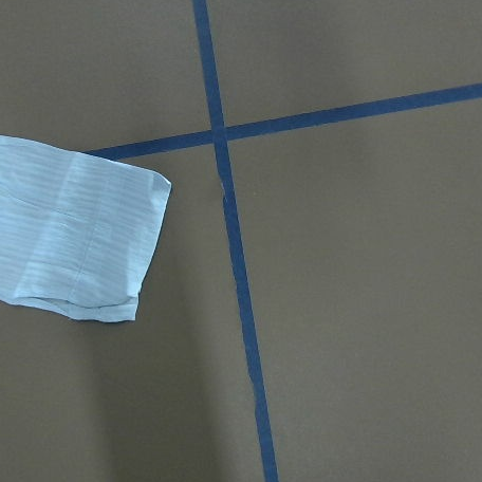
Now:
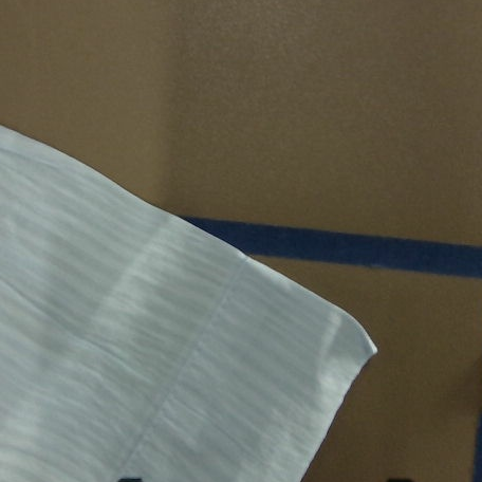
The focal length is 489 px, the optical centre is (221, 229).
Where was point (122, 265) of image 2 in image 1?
[62, 178]
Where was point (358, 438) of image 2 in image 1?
[175, 222]
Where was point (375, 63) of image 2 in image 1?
[143, 66]
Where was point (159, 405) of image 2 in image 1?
[92, 230]
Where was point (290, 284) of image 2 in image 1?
[131, 167]
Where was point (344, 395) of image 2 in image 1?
[165, 206]
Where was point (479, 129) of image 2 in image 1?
[192, 82]
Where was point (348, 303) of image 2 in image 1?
[158, 169]
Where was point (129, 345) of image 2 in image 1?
[74, 210]
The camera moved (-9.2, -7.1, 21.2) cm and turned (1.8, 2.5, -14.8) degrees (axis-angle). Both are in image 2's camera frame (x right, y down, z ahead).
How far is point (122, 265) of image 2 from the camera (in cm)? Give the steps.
In image 1: (62, 178)
Lens distortion: small
Corrected for the turn = (62, 178) rotated by (-1.8, -2.5, 14.8) degrees = (56, 151)
Disparity in y = 151 - 265 = -114 px
Pixels from centre = 151 - 229 = -78 px
Depth = (focal length * move down - pixels from centre * move ahead) / disparity = (489 * (-7.1) - (-78) * 21.2) / (-114) = (-3471.9 - (-1653.6)) / (-114) = -1818.3 / (-114) = 15.9 cm
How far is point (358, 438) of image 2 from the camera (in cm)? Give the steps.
In image 1: (175, 222)
Lens distortion: small
Corrected for the turn = (175, 222) rotated by (-1.8, -2.5, 14.8) degrees = (155, 223)
Disparity in y = 223 - 438 = -215 px
Pixels from centre = 223 - 229 = -6 px
Depth = (focal length * move down - pixels from centre * move ahead) / disparity = (489 * (-7.1) - (-6) * 21.2) / (-215) = (-3471.9 - (-127.2)) / (-215) = -3344.7 / (-215) = 15.6 cm
